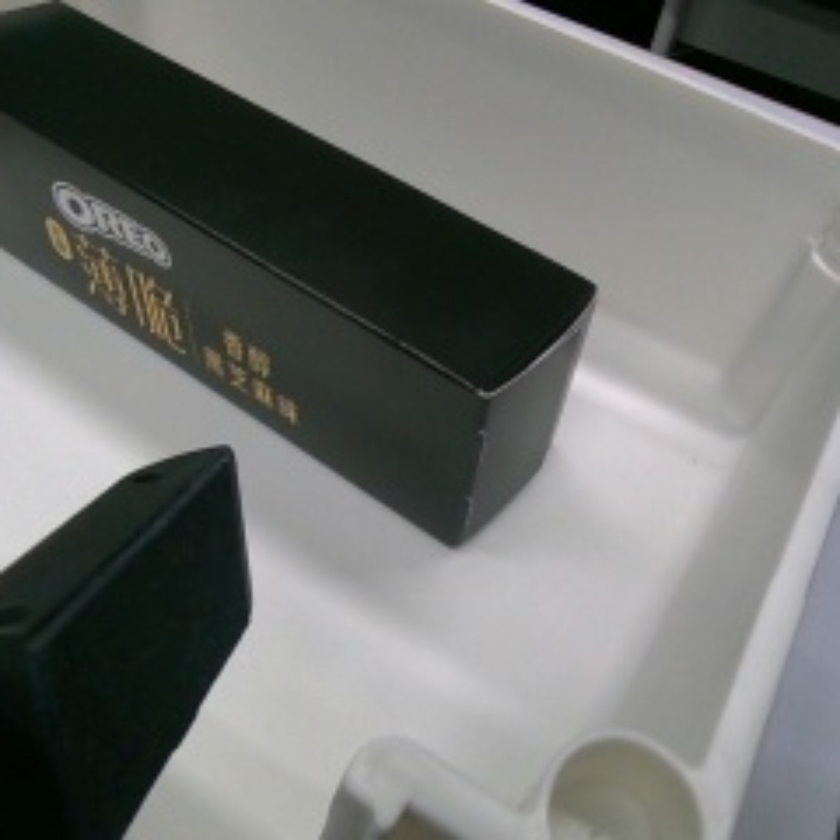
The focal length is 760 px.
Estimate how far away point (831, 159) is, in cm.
19.8
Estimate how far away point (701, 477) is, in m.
0.220
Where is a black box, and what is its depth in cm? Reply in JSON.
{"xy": [362, 316], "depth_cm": 15.3}
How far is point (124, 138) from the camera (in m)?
0.179
